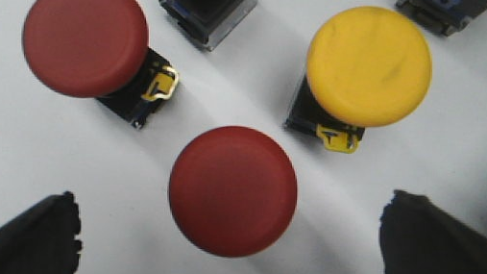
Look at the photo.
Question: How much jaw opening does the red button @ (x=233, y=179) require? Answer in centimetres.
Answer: That'd be about 3.8 centimetres.

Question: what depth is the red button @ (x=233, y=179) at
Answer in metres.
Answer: It's roughly 0.138 metres from the lens.

